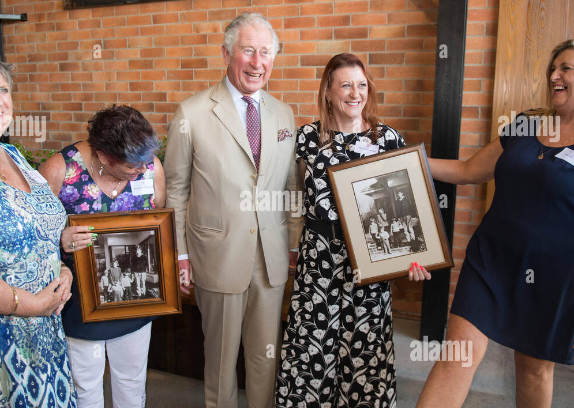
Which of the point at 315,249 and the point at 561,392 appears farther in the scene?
the point at 561,392

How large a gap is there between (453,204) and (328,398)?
4.91 ft

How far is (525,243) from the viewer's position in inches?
77.7

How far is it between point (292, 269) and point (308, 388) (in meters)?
0.57

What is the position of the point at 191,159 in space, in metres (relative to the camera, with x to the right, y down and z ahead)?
(-0.42, -0.20, 2.28)

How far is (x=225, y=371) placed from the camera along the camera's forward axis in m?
2.40

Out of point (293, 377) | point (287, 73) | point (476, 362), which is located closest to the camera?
point (476, 362)

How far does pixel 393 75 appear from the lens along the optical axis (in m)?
3.58

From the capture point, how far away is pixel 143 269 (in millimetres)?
2057

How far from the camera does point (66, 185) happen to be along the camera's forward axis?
1.99 meters

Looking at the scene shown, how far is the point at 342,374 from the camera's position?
94.8 inches

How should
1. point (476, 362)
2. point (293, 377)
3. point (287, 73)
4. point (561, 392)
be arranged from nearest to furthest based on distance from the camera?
point (476, 362) < point (293, 377) < point (561, 392) < point (287, 73)

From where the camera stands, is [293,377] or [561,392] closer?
[293,377]

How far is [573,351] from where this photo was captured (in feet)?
6.46

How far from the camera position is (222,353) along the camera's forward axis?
7.79 feet

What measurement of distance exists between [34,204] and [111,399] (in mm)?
1756

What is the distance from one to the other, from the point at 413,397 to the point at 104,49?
3.70m

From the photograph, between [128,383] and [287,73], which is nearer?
[128,383]

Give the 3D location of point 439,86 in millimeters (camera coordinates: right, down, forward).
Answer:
(929, -712, 3235)

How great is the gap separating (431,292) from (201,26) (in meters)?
2.65

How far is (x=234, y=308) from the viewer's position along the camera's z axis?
232cm

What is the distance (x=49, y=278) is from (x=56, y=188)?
0.39m

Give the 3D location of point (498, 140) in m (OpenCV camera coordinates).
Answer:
(0.90, -0.27, 2.25)
